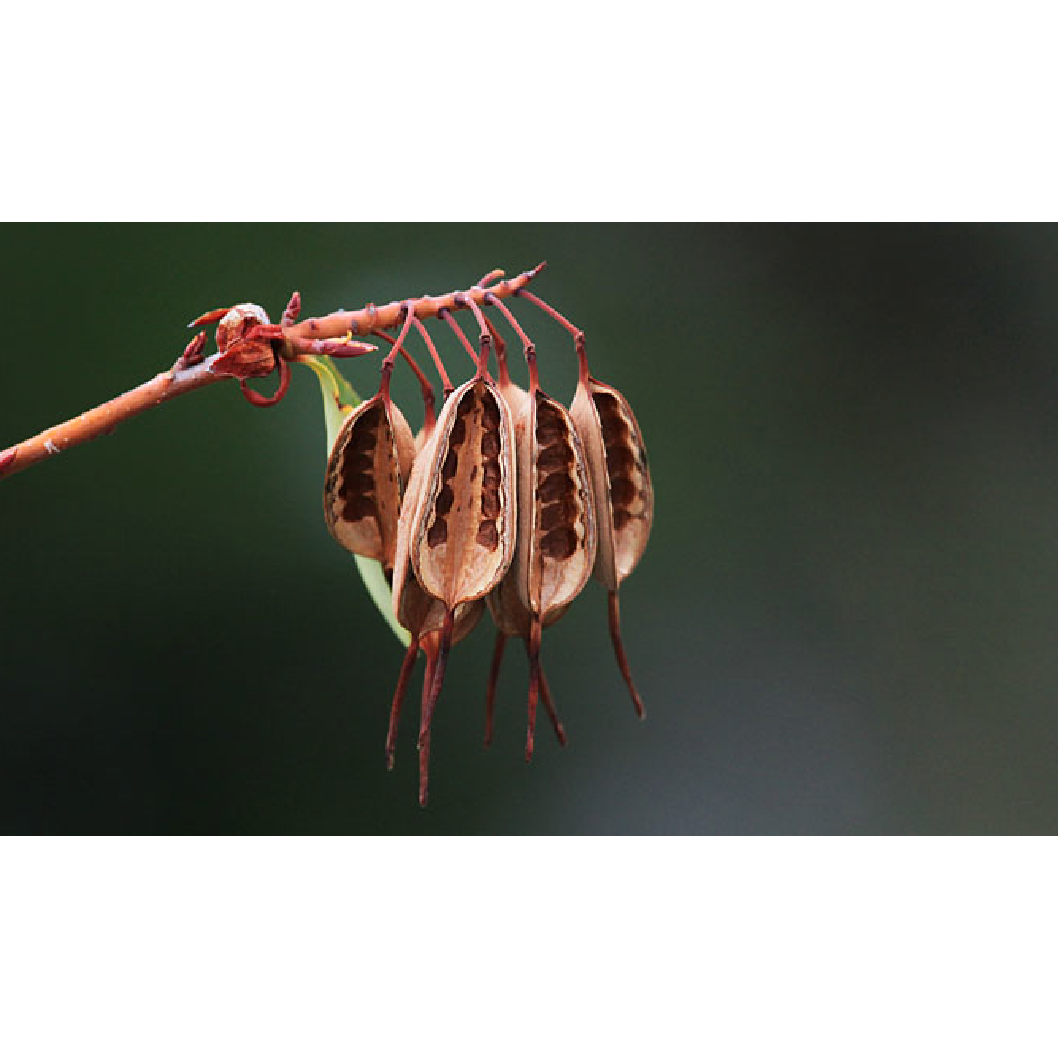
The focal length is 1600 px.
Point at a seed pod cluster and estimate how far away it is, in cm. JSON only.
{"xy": [490, 516], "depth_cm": 5.4}
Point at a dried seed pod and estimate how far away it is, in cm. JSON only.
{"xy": [452, 541], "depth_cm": 5.4}
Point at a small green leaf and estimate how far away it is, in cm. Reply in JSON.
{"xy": [332, 430], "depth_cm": 5.9}
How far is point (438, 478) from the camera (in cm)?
5.4
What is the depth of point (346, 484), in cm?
5.7
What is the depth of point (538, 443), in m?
0.054
